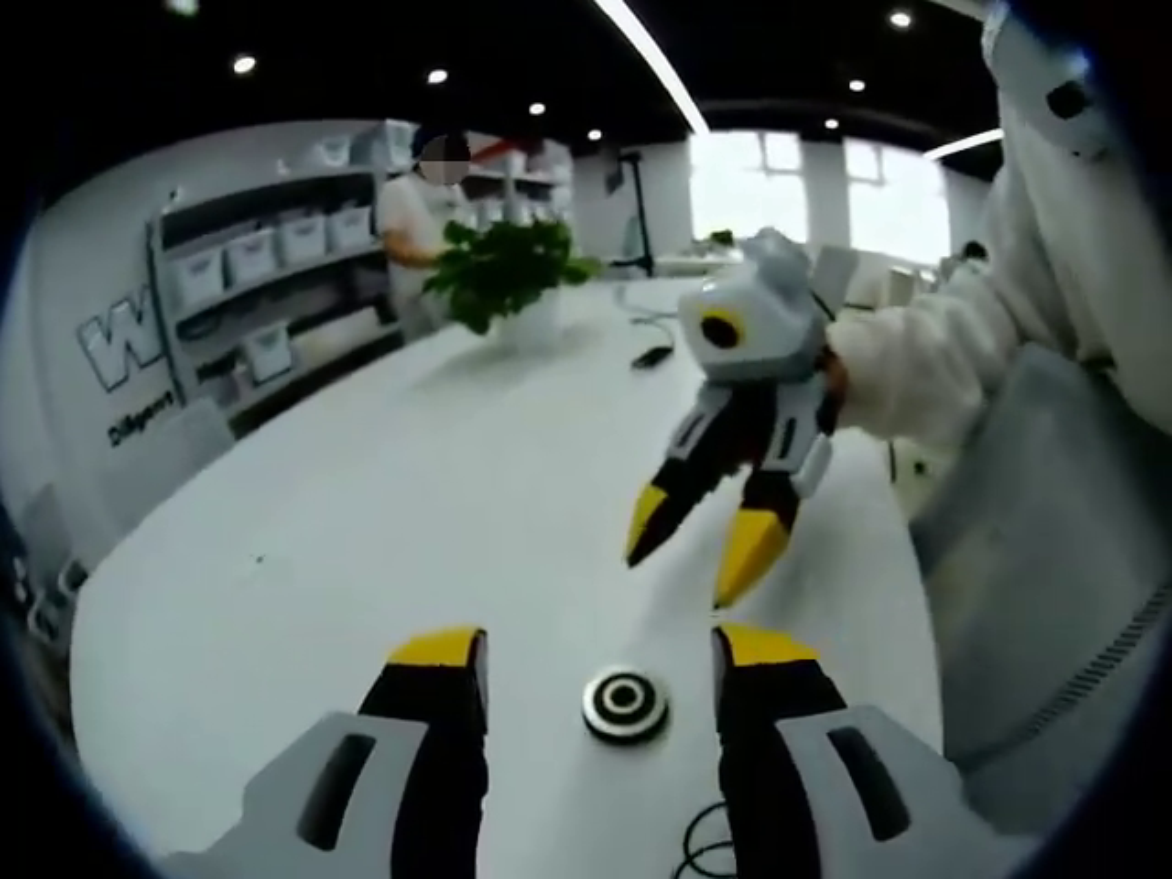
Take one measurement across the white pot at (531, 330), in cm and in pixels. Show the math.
Physical span ≈ 12.7 cm
Edge pixels: (506, 344), (559, 314)
Apparent span = √((559 − 506)² + (344 − 314)²) = 61 px
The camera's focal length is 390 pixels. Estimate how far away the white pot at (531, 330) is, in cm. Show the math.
Depth = focal length × physical span / apparent span = 390 × 12.7 / 61 = 81.2 cm
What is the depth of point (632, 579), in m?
0.256
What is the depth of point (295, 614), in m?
0.233
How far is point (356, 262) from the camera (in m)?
2.213
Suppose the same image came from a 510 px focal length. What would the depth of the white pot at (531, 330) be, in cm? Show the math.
Depth = focal length × physical span / apparent span = 510 × 12.7 / 61 = 106.2 cm
